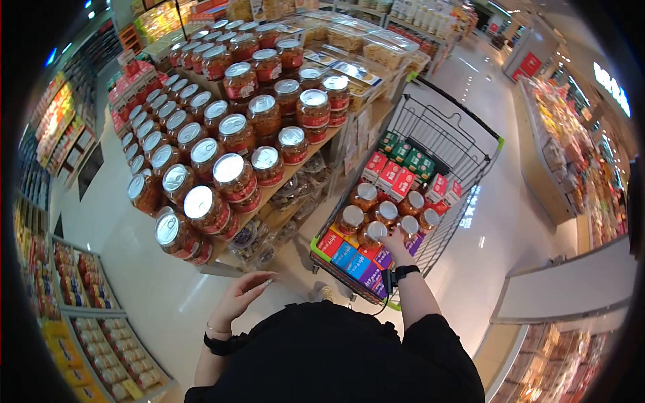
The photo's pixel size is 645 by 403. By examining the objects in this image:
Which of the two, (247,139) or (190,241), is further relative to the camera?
(247,139)

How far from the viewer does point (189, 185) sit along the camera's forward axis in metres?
0.446

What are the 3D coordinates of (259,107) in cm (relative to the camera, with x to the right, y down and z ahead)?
(-21.0, -30.1, 54.1)

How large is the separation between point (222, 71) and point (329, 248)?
0.765 m

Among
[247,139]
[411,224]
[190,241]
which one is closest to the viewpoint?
[190,241]

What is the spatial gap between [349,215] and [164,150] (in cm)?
68.8

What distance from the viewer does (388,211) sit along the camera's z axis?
0.837m

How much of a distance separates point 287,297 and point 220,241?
0.864 metres

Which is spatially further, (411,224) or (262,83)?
(411,224)

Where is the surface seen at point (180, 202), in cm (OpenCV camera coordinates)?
(-39.9, -1.3, 45.1)

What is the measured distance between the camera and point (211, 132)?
20.72 inches

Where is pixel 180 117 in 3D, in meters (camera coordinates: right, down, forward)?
(-0.500, -0.305, 0.512)

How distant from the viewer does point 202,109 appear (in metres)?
0.558

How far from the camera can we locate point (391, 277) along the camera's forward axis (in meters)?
0.519

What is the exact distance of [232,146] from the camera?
1.756 feet

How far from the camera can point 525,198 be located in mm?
1970

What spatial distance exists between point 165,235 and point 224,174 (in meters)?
0.216

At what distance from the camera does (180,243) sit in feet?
1.331

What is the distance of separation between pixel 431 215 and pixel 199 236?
2.964 ft

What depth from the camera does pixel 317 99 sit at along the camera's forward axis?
23.26 inches

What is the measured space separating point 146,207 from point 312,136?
23.56 inches

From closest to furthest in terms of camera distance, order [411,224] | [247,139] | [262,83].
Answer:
[247,139] → [262,83] → [411,224]
